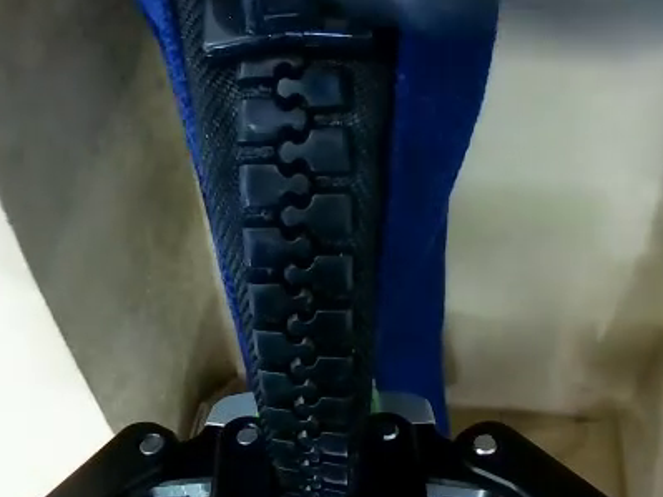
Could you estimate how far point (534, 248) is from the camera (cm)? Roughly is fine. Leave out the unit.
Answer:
20
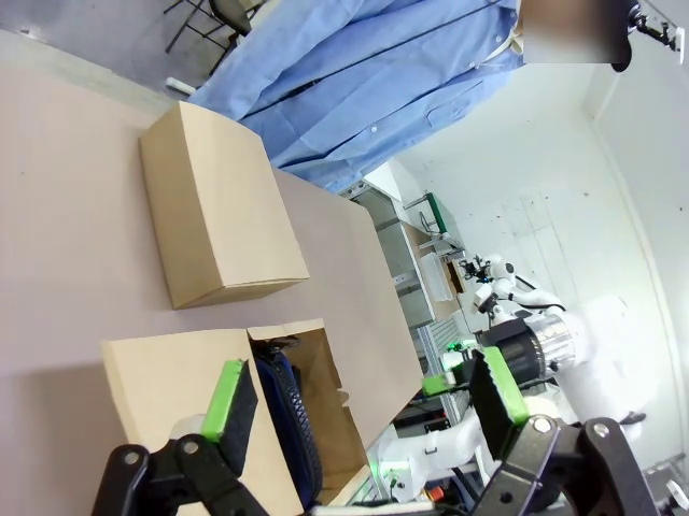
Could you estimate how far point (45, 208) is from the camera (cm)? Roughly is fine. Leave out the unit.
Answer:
31
